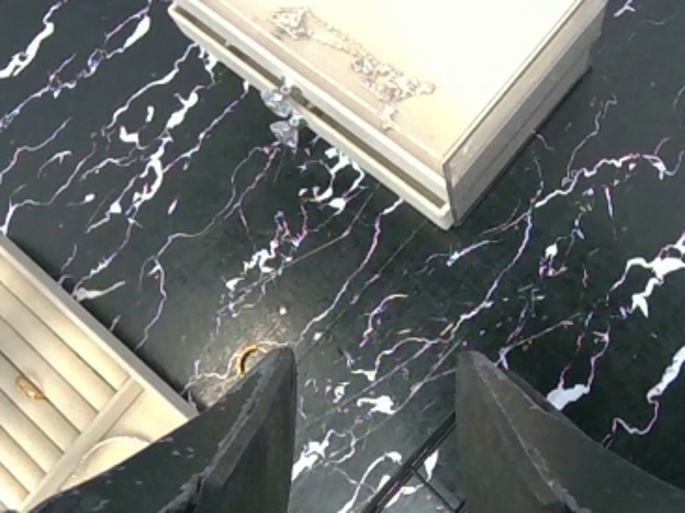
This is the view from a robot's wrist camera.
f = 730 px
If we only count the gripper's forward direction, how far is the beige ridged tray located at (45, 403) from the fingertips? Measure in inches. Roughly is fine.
About 5 in.
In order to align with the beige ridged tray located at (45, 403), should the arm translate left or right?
Should be left.
